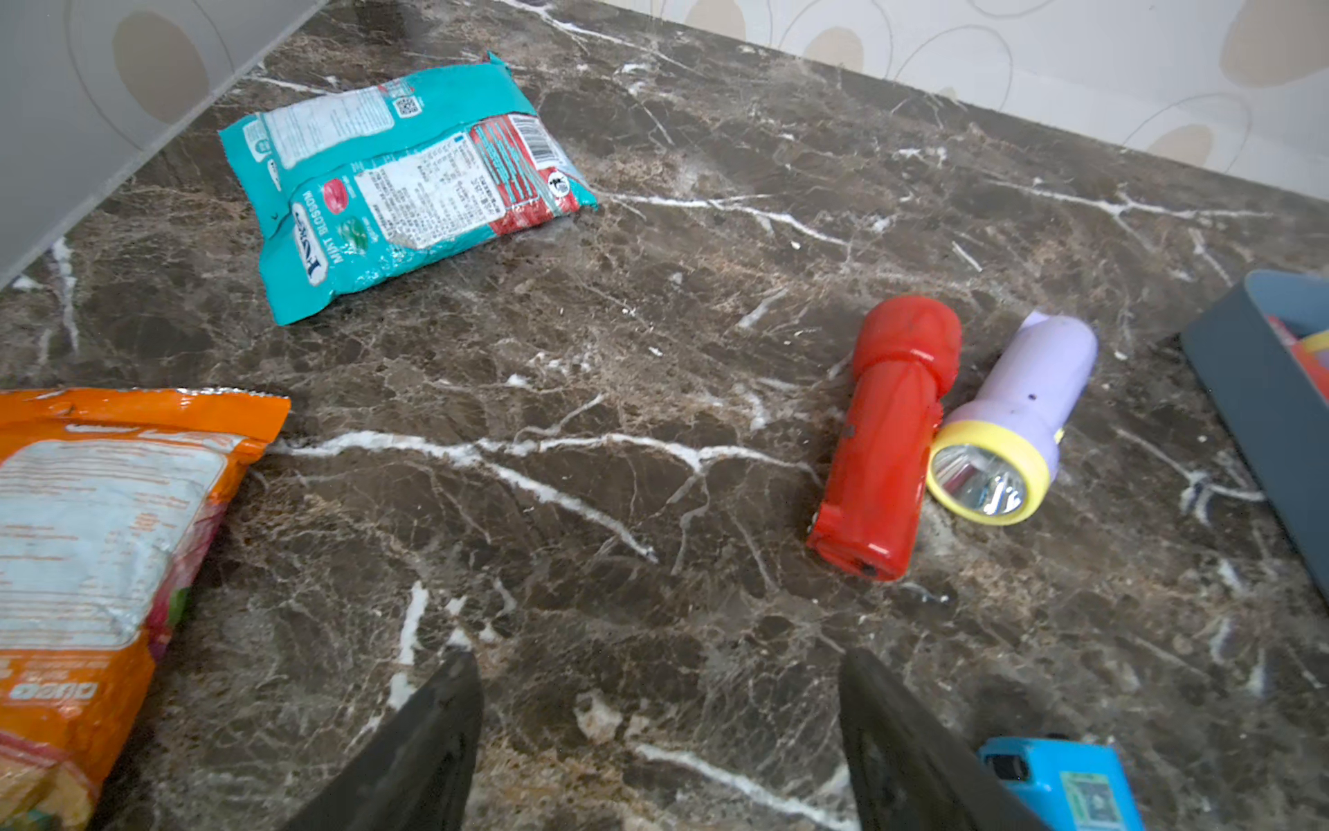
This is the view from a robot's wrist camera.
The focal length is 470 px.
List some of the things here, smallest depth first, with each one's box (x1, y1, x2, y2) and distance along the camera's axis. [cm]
blue box: [979, 738, 1145, 831], 14.8 cm
purple flashlight: [927, 311, 1097, 525], 19.5 cm
red flashlight: [808, 296, 961, 581], 20.9 cm
teal candy bag: [219, 53, 597, 325], 22.6 cm

